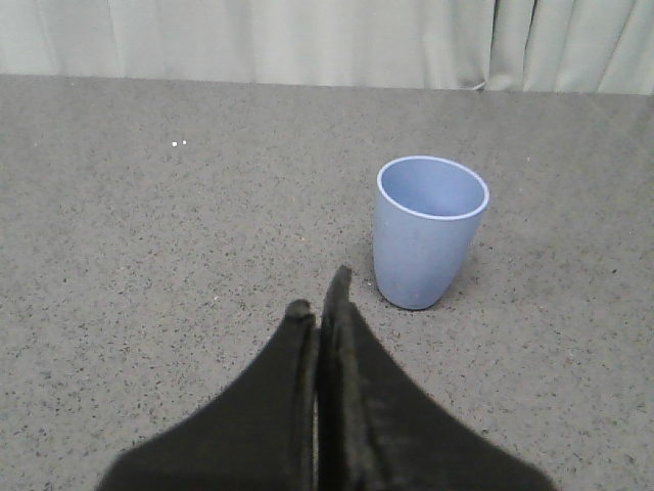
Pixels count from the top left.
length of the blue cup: 11.7 cm
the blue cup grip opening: 6.9 cm
